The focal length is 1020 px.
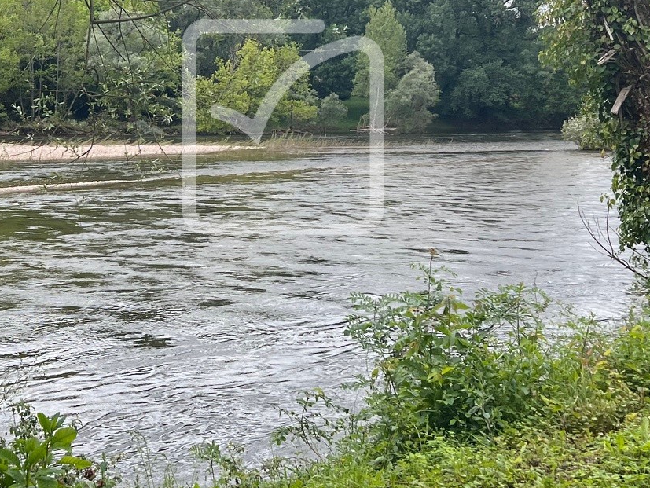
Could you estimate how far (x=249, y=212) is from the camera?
2800 cm

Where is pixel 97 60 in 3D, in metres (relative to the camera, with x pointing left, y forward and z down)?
(1.66, 7.27, -1.34)

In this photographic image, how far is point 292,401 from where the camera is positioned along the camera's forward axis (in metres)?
10.8

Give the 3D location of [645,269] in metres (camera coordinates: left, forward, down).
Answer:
(-4.91, 16.03, 0.36)

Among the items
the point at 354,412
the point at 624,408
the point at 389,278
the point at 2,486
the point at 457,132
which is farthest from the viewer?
the point at 457,132

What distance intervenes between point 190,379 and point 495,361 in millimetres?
4960

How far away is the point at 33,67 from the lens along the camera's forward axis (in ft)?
25.8

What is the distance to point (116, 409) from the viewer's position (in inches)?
414

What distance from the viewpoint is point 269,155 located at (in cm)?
5123

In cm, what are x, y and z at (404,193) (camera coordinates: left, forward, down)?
(-254, 3305, -167)

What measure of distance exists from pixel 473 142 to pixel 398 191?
30.5 meters

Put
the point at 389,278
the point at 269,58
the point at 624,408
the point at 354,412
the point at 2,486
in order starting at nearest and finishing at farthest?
the point at 2,486
the point at 624,408
the point at 354,412
the point at 389,278
the point at 269,58

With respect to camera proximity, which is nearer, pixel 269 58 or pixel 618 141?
pixel 618 141

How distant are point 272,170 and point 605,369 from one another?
35.0 metres

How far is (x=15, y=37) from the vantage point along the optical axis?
1514 inches

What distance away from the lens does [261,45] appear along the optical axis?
60.2 meters

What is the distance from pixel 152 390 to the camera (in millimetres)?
11297

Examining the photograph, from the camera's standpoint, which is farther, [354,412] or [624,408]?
[354,412]

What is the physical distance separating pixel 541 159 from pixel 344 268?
29.7 m

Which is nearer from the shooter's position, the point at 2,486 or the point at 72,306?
the point at 2,486

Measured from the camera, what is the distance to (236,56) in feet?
180

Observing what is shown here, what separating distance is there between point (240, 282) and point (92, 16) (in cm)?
1080

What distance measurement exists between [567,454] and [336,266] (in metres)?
13.5
